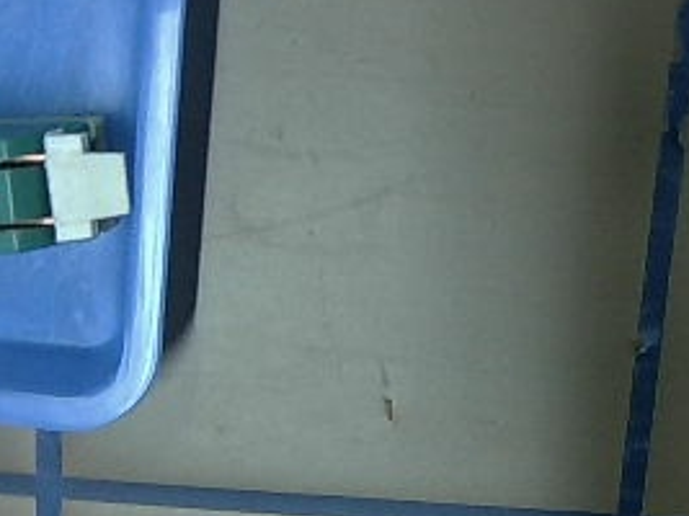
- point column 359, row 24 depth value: 45.6 cm
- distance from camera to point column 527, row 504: 49.3 cm
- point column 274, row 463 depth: 50.1 cm
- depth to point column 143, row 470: 50.8 cm
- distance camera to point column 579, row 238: 46.5 cm
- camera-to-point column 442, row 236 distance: 47.1 cm
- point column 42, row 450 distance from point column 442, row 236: 18.9 cm
